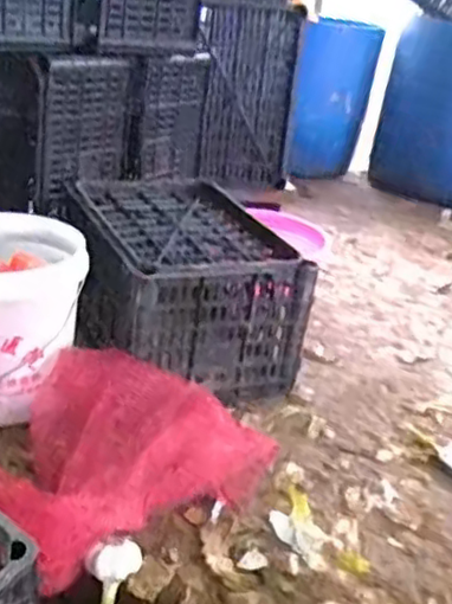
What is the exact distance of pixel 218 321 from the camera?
1.161m

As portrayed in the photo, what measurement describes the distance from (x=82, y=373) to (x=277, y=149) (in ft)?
3.477

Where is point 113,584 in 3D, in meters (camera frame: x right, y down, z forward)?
(-0.131, 0.326, 0.875)

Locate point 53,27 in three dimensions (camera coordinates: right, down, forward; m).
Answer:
(-0.302, -0.480, 1.310)

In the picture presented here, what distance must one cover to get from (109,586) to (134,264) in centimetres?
43.3

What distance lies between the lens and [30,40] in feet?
4.311

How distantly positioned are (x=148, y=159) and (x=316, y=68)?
86.8cm

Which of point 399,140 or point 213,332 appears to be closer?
point 213,332

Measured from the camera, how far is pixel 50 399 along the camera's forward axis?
1.033 meters

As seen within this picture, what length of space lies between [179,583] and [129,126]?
36.76 inches

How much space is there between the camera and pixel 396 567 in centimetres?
94.5

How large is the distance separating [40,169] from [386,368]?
0.711 m

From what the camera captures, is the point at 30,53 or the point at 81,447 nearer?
the point at 81,447

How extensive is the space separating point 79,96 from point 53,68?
97 millimetres

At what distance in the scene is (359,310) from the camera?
5.336 ft

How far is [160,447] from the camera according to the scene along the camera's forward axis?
3.062 feet

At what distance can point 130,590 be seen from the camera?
0.889 metres

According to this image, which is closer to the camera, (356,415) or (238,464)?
(238,464)

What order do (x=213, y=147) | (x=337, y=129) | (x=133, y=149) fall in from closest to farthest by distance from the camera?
(x=133, y=149) → (x=213, y=147) → (x=337, y=129)

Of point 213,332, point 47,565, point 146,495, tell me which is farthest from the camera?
point 213,332

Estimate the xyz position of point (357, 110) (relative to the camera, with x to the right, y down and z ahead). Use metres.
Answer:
(0.428, -0.629, 2.562)

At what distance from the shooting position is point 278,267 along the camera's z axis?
116.9cm

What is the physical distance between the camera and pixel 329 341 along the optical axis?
4.690 ft
